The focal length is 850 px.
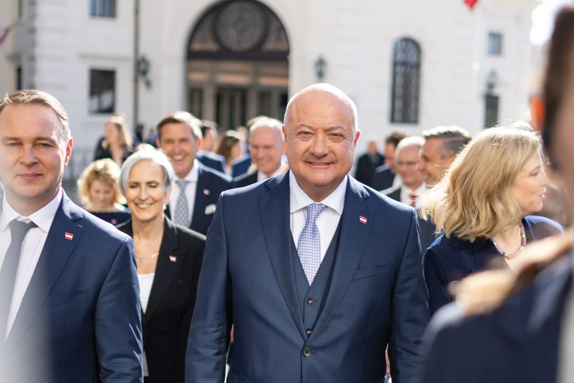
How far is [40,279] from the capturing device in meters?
3.00

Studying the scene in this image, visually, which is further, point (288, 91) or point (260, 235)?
point (288, 91)

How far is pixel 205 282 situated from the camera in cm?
337

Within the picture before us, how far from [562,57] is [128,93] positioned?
26039 mm

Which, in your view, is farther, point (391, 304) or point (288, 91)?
point (288, 91)

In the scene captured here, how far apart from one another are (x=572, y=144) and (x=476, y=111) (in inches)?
1030

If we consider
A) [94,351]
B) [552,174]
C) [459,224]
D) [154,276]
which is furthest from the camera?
[154,276]

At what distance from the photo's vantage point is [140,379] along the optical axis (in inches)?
124

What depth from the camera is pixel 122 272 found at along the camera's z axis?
316 cm

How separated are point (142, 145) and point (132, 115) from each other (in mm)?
20947

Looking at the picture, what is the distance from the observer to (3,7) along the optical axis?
1093 inches

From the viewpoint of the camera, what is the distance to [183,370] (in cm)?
460

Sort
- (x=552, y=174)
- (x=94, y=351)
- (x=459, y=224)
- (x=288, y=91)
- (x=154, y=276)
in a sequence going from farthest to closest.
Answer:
(x=288, y=91) > (x=154, y=276) > (x=459, y=224) > (x=94, y=351) > (x=552, y=174)

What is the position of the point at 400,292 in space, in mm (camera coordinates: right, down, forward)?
(445, 395, 3314)

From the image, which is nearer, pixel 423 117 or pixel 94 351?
pixel 94 351

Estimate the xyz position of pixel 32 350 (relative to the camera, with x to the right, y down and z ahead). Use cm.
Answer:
(-88, 55, 294)

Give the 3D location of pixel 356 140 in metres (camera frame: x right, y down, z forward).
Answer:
(0.29, -0.21, 3.55)

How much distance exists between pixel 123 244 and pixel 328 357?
0.89 meters

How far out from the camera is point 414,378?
10.4ft

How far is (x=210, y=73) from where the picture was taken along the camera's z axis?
26532 millimetres

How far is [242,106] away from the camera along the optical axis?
26680mm

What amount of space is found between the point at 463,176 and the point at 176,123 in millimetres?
3625

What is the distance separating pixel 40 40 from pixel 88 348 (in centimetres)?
2385
